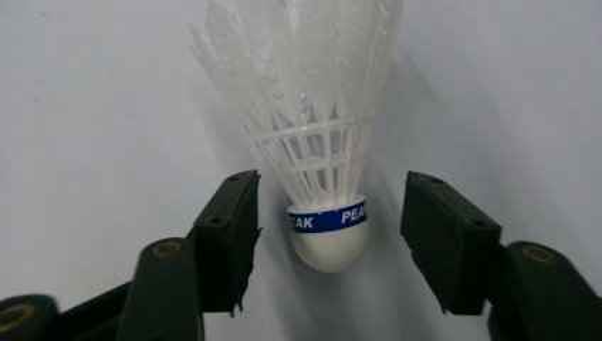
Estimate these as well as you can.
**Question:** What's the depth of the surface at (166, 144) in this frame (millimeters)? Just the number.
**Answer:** 121

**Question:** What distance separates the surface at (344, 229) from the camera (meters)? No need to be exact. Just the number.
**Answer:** 0.08

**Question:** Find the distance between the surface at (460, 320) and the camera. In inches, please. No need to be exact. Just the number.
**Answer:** 4

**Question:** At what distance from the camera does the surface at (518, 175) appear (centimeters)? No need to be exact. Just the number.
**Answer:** 12

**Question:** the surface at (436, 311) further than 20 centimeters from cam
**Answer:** no

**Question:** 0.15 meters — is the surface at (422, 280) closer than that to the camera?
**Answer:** yes

